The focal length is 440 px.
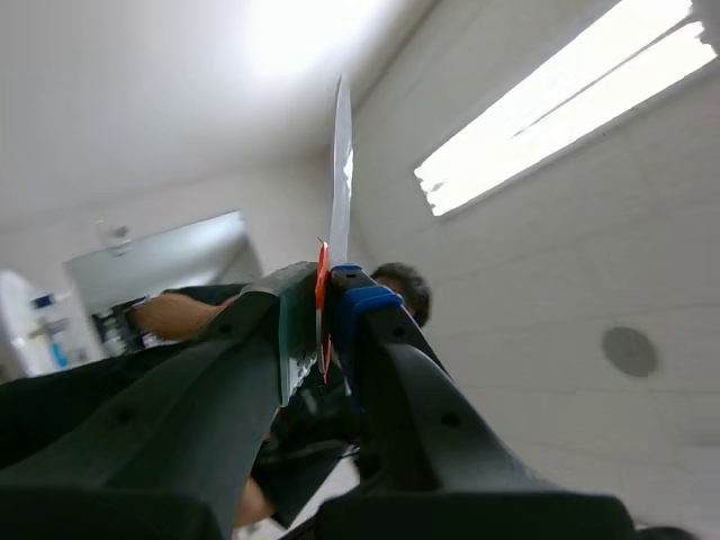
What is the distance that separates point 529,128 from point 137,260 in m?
2.065

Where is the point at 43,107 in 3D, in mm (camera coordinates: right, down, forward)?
(-1056, -522, 1415)

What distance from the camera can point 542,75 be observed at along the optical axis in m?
1.431

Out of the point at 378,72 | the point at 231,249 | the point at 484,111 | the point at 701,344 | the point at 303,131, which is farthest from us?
the point at 231,249

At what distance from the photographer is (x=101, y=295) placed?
2388mm

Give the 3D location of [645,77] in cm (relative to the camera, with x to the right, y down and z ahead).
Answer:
(76.0, -52.1, 118.7)

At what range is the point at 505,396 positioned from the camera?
6.875 ft

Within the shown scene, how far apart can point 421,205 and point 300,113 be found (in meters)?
0.744

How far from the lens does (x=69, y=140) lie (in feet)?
5.341

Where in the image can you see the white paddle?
(339, 158)

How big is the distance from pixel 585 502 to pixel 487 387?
90.31 inches

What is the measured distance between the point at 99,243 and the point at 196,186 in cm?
57.4

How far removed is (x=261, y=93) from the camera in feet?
6.075

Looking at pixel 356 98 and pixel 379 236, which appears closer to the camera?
pixel 356 98

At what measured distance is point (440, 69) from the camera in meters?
1.787

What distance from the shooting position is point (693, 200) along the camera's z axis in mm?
1190

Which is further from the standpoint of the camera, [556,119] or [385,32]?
[385,32]

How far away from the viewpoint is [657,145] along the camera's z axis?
1220mm
